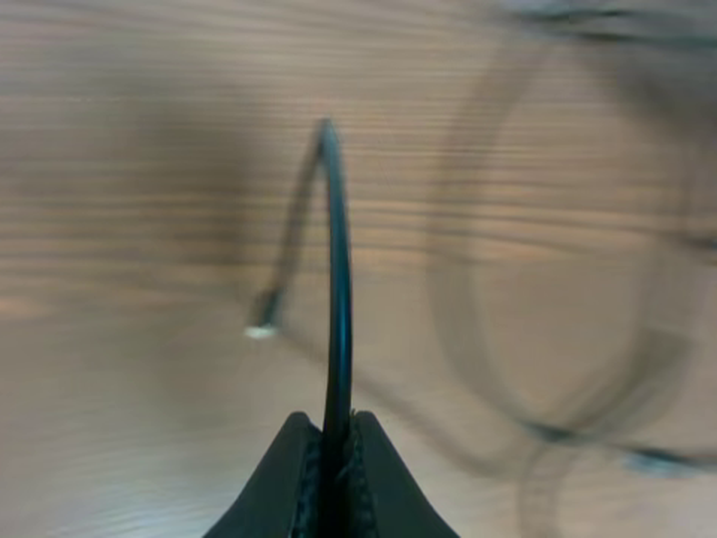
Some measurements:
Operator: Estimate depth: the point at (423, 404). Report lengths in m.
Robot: 0.309
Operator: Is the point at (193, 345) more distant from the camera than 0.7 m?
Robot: no
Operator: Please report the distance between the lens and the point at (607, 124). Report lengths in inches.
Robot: 16.3
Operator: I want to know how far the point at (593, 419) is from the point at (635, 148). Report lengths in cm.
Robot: 22.8
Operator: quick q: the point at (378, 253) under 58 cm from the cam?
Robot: yes
